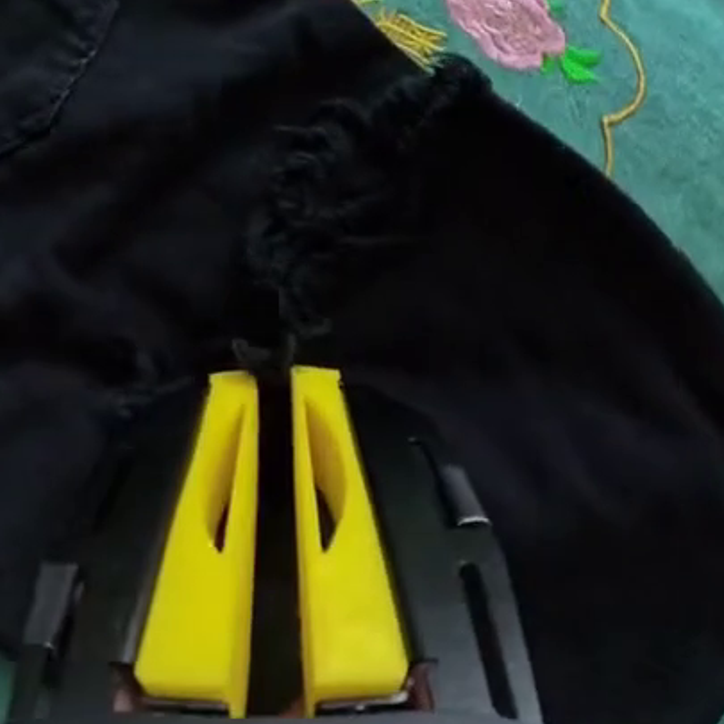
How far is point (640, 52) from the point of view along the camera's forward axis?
0.544 meters

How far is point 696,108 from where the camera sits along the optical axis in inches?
21.38

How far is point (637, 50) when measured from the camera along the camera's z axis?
21.40 inches

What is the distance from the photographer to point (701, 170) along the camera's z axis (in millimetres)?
537

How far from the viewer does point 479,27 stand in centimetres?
52.5
